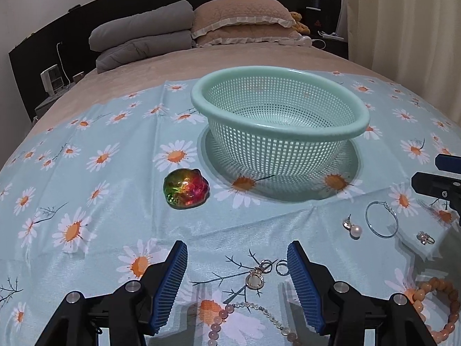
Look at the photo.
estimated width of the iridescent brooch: 4.6 cm.
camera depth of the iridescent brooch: 20.0 cm.
